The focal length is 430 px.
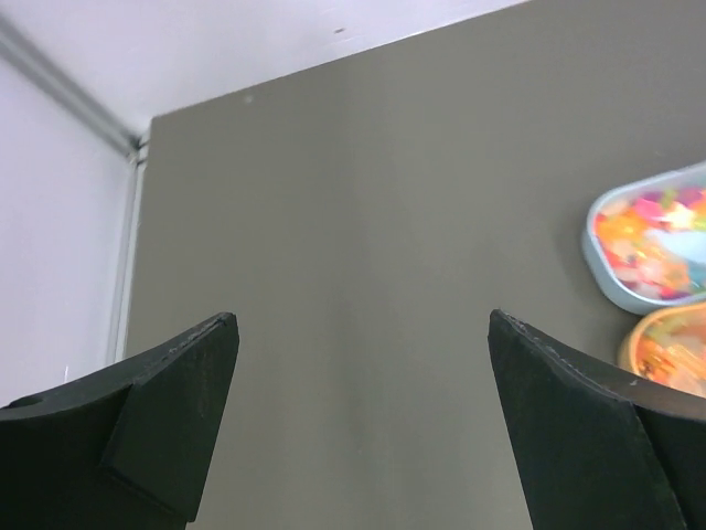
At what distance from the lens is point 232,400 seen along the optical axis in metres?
0.413

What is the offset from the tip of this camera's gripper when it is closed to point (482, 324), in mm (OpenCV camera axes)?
(108, 32, 230)

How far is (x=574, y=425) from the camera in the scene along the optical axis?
8.7 cm

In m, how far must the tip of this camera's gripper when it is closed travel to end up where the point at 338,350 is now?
0.263

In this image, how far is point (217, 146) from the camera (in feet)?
1.802

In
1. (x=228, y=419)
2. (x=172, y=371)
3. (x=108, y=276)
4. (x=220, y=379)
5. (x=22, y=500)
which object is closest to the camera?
(x=22, y=500)

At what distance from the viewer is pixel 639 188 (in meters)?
0.353

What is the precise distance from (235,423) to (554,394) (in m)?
0.366

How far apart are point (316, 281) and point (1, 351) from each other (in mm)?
304

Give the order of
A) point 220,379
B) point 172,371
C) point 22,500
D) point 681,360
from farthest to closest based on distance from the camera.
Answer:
point 681,360 > point 220,379 > point 172,371 > point 22,500

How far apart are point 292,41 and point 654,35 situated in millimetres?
398

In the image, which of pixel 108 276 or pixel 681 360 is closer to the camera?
pixel 681 360

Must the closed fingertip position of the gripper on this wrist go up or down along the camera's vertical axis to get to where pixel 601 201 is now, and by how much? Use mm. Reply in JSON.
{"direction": "up", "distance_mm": 72}

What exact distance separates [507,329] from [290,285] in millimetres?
336

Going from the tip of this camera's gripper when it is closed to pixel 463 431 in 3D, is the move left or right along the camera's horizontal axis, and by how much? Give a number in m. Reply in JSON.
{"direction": "right", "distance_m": 0.085}

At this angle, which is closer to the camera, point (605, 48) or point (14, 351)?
point (14, 351)

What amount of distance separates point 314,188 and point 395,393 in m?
0.239

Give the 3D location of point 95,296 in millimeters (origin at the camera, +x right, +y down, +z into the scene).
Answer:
(-320, 37, 520)

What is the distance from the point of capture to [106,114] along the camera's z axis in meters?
0.578

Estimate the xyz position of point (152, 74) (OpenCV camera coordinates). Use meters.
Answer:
(-0.261, -0.242, 0.540)

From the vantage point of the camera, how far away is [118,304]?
52.2cm

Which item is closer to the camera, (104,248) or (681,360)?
(681,360)

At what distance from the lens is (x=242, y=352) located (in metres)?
0.430

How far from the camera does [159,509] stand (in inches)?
3.67

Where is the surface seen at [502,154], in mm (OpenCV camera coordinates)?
(147, -114, 437)

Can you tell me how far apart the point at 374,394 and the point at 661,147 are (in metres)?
0.349

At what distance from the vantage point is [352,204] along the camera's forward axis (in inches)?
18.16
